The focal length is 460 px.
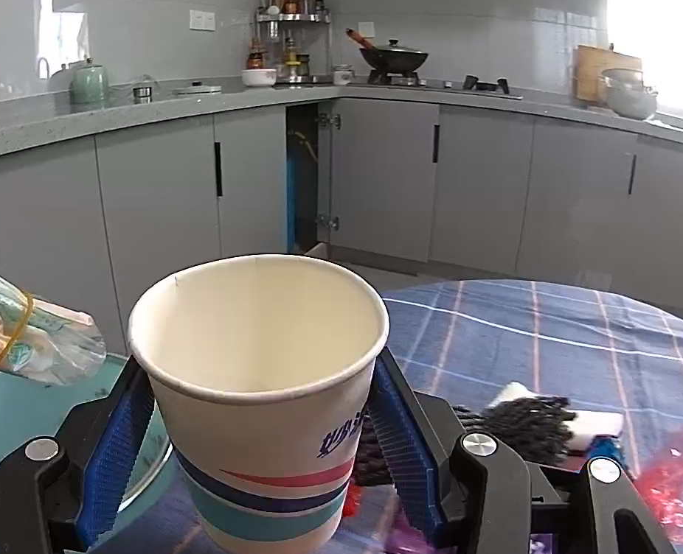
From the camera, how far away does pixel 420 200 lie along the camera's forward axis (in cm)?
182.5

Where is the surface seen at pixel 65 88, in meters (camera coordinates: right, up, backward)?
(-0.859, 0.602, -1.165)

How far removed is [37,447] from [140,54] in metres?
1.741

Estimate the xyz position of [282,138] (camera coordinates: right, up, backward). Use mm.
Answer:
(-185, 454, -1445)

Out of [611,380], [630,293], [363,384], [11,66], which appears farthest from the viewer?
[630,293]

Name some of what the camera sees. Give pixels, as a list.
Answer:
- table (667, 353)

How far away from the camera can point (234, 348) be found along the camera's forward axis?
13.9cm

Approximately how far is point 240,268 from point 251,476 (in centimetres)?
6.5

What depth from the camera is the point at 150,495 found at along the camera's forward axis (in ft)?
0.820

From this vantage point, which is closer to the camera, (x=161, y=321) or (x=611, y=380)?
(x=161, y=321)

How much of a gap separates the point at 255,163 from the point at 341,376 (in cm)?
130.1

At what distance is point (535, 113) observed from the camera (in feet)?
4.999

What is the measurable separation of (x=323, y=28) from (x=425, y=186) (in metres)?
1.108

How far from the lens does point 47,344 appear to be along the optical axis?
0.599 feet

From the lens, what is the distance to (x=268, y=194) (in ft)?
4.697

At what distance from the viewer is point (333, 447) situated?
0.105 m

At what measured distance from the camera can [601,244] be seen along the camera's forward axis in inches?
63.38

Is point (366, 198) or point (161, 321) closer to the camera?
point (161, 321)
